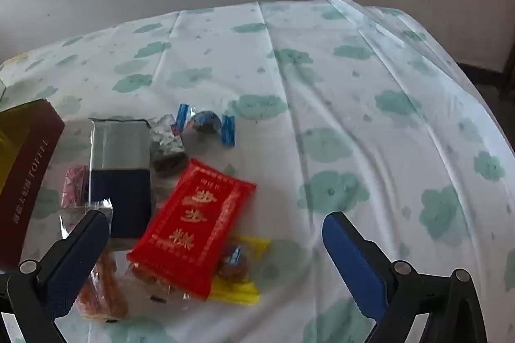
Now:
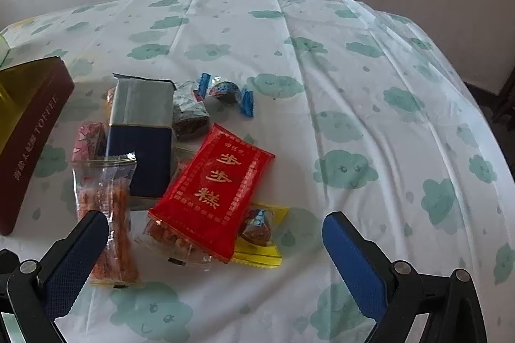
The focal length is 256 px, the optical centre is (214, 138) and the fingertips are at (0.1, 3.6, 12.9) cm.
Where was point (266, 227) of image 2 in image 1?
[243, 264]
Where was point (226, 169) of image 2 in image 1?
[201, 208]
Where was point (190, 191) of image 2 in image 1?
[165, 234]
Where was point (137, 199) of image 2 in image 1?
[119, 240]
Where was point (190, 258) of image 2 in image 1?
[171, 297]
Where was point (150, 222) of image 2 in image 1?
[131, 264]
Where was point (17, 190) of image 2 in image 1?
[17, 232]
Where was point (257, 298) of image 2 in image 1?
[240, 331]
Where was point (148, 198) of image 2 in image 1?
[130, 238]
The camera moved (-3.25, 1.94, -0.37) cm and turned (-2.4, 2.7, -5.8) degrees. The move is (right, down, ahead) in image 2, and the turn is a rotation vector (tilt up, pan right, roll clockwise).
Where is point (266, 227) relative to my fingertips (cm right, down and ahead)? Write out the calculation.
Match in image 1: (243, 264)
Lens distortion: large, but it mostly cancels out here
Corrected for the turn = (243, 264) rotated by (2.4, -2.7, 5.8) degrees = (218, 252)
Parallax in x = 218 - 266 = -48 px
Pixels from centre = 218 - 214 = 4 px
Depth = (focal length · move right - pixels from centre · move ahead) / parallax = (256 · (-3.25) - 4 · (-0.37)) / (-48) = (-832 - (-1.48)) / (-48) = -830.52 / (-48) = 17.3 cm
Right of the camera ≈ 3.8 cm
Down from the camera ≈ 6.4 cm
Offset = (right, down, depth) - fingertips = (3.8, 6.4, 17.3) - (0.1, 3.6, 12.9) = (3.7, 2.8, 4.4) cm
Would closing now pinch that exact spot? no
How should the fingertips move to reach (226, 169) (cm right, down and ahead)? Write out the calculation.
Match in image 1: (201, 208)
Lens distortion: small
Corrected for the turn = (201, 208) rotated by (2.4, -2.7, 5.8) degrees = (183, 195)
Parallax in x = 183 - 226 = -43 px
Pixels from centre = 183 - 214 = -31 px
Depth = (focal length · move right - pixels from centre · move ahead) / parallax = (256 · (-3.25) - (-31) · (-0.37)) / (-43) = (-832 - 11.47) / (-43) = -843.47 / (-43) = 19.6 cm
Right of the camera = (x - centre x) · depth / focal length = (226 - 214) · 19.6 / 256 = 0.9 cm
Down from the camera = (y - centre y) · depth / focal length = (169 - 138) · 19.6 / 256 = 2.4 cm
Offset = (right, down, depth) - fingertips = (0.9, 2.4, 19.6) - (0.1, 3.6, 12.9) = (0.8, -1.2, 6.7) cm
Would closing now pinch that exact spot? no
